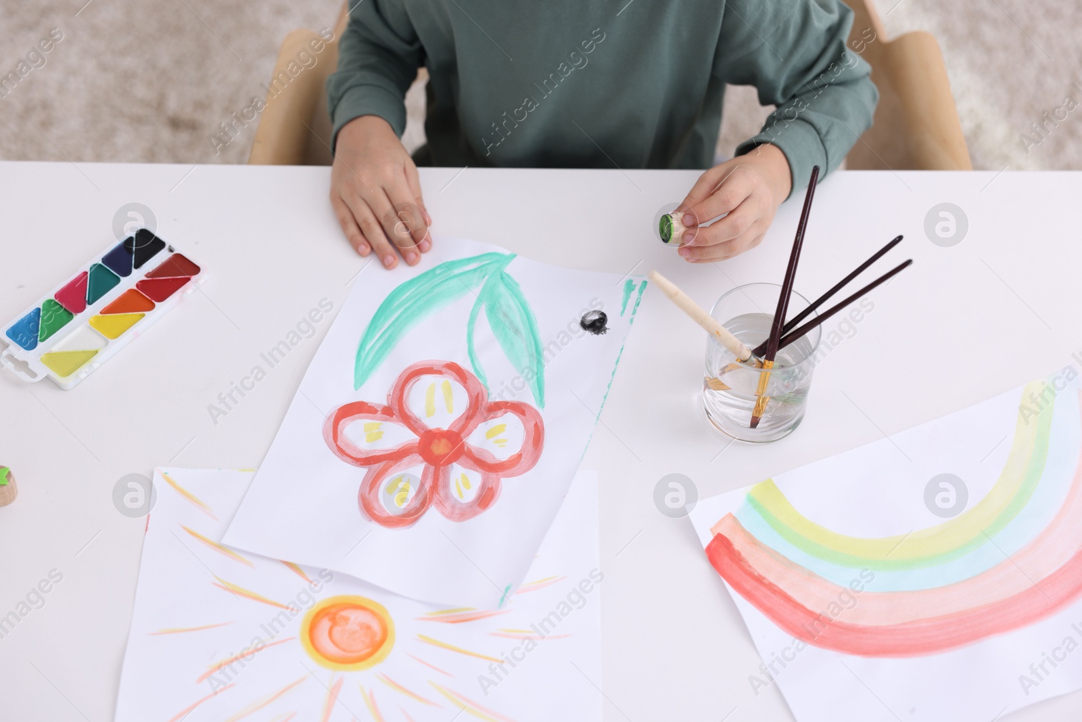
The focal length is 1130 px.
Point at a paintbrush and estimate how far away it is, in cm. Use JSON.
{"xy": [784, 302], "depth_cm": 65.5}
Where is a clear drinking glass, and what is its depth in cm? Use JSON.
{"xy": [746, 377], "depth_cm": 69.7}
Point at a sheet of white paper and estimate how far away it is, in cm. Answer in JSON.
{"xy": [436, 404], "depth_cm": 71.7}
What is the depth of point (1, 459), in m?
0.698
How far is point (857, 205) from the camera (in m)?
0.790
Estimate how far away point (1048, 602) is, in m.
0.642
